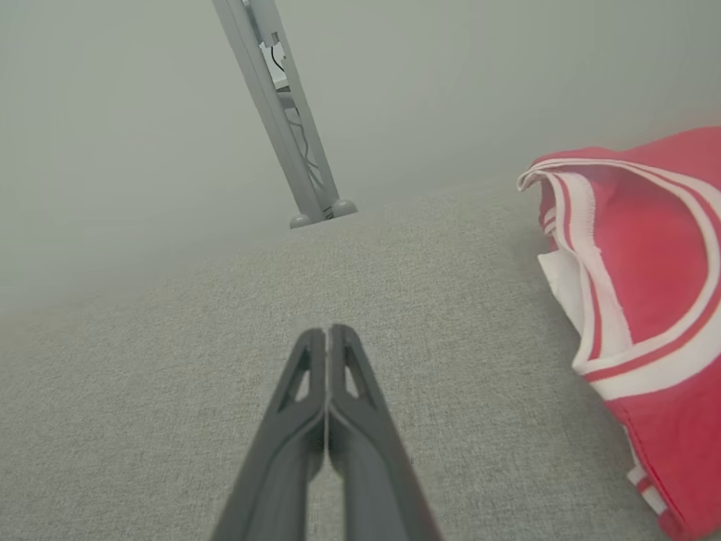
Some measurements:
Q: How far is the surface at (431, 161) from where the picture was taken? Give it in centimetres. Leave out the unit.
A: 76
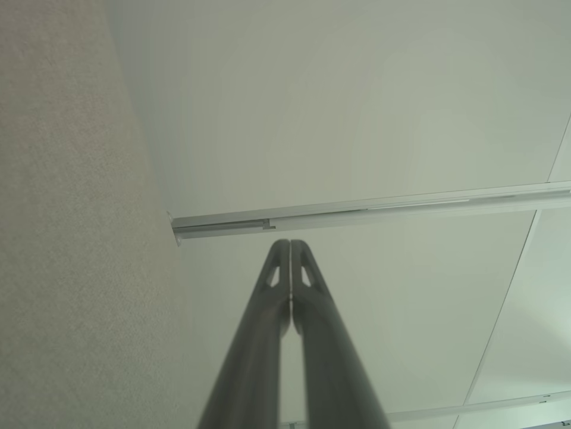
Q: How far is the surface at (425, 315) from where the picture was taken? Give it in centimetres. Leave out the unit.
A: 86
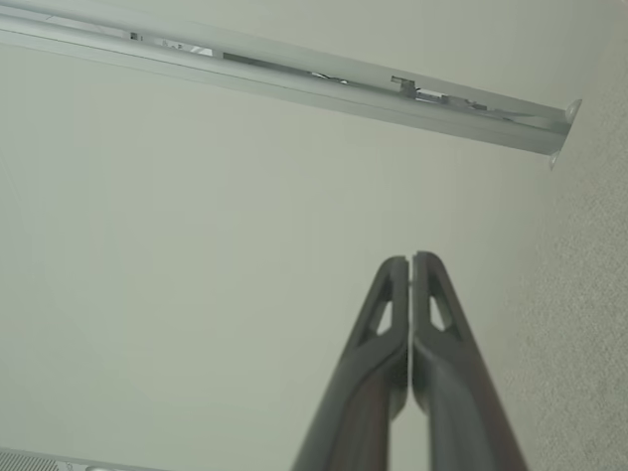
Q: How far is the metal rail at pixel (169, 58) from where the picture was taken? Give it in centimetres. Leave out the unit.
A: 73
